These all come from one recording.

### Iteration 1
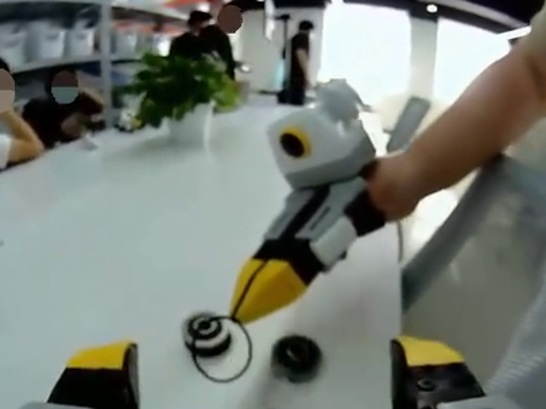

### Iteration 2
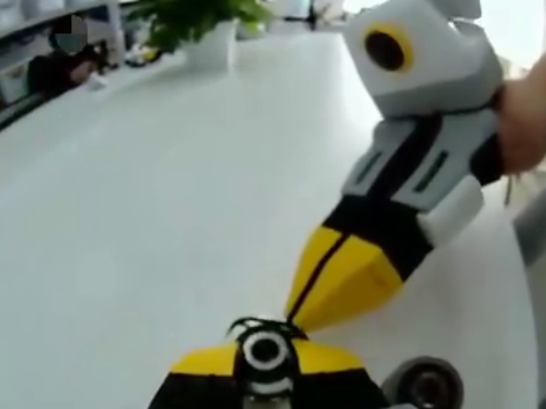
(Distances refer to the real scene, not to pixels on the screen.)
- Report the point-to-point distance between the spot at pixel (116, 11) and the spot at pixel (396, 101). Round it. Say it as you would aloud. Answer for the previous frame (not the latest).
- Four hundred fifty-three centimetres.
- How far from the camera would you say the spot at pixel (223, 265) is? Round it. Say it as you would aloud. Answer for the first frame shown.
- Thirty-four centimetres.
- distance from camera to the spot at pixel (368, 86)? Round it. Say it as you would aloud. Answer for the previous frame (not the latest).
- Four hundred sixty-four centimetres.
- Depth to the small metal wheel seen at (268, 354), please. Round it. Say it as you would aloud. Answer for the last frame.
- Twelve centimetres.
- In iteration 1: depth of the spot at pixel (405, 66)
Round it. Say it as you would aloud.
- Four hundred thirty-one centimetres.
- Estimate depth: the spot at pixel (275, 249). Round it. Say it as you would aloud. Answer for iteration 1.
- Twenty-one centimetres.
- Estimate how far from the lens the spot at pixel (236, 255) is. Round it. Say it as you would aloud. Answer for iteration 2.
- Nineteen centimetres.
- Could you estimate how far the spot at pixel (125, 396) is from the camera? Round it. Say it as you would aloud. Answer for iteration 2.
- Eleven centimetres.
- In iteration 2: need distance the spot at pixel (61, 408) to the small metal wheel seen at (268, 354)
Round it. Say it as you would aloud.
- Thirteen centimetres.
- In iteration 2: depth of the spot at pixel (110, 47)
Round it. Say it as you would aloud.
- Two hundred five centimetres.
